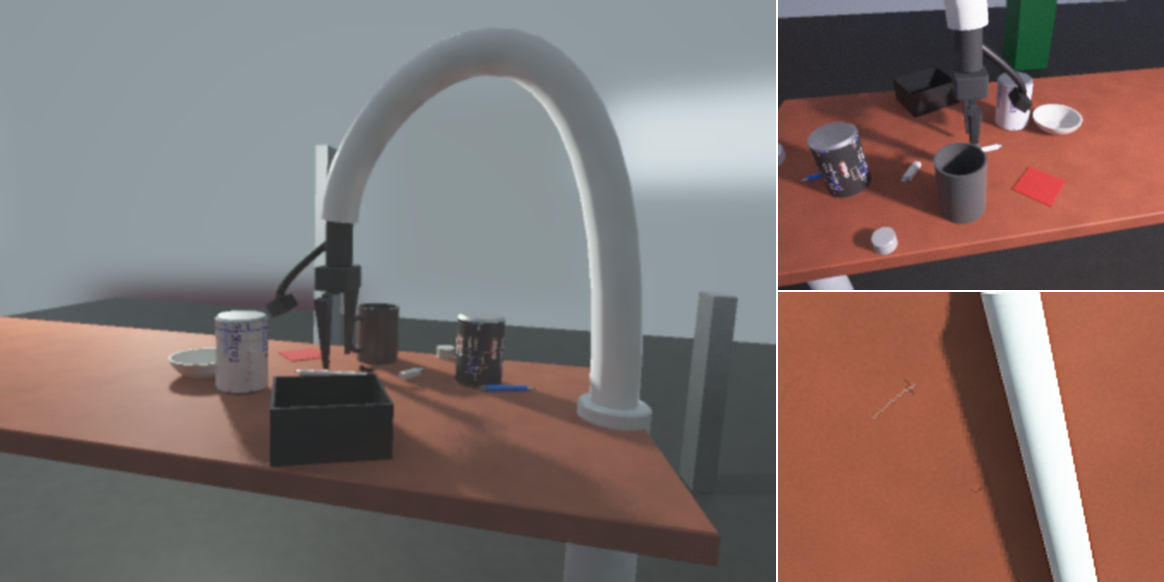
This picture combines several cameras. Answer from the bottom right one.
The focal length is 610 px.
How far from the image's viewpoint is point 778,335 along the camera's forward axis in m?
0.110

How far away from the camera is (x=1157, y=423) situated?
111 millimetres

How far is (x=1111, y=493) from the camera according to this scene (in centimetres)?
12.0

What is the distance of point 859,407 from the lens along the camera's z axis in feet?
0.379

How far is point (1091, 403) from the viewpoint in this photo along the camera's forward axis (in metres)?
0.111

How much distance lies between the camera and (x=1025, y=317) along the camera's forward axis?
95 millimetres

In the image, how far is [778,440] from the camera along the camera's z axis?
121 mm
